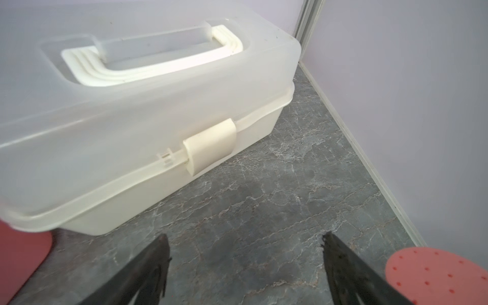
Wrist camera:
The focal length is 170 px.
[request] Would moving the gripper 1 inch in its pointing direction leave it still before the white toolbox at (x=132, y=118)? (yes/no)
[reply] yes
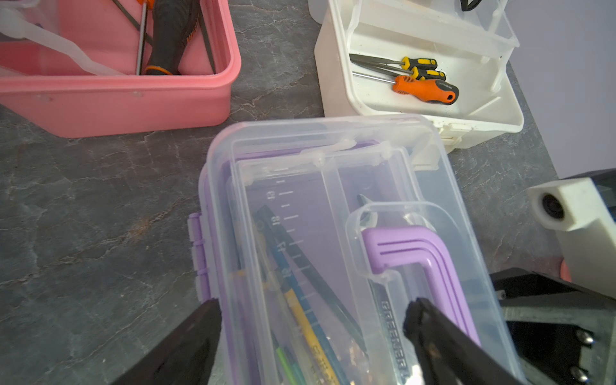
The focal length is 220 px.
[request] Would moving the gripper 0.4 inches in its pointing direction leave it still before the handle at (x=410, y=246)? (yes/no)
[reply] yes
